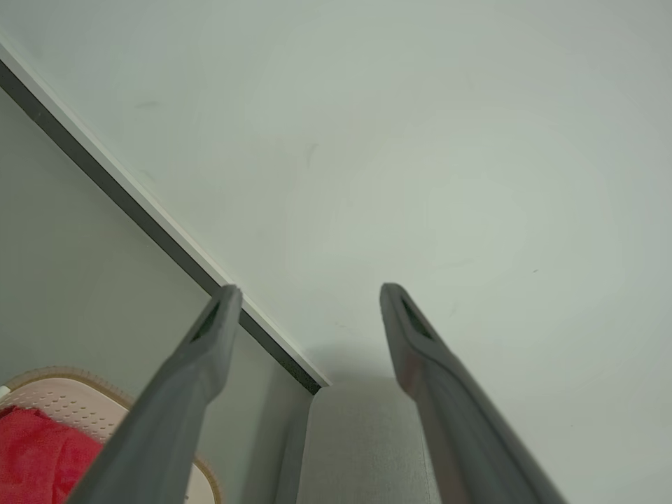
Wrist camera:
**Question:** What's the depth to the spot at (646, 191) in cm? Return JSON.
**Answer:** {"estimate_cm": 57.2}

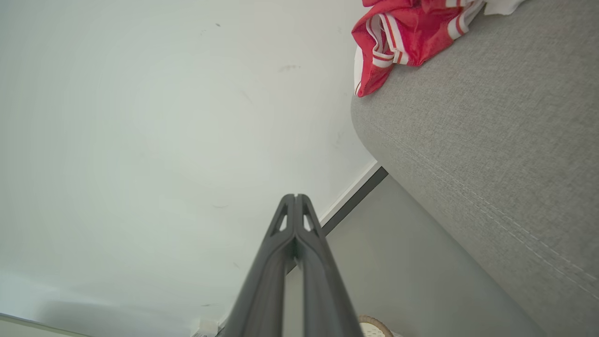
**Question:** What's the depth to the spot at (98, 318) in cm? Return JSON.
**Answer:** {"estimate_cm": 87.6}

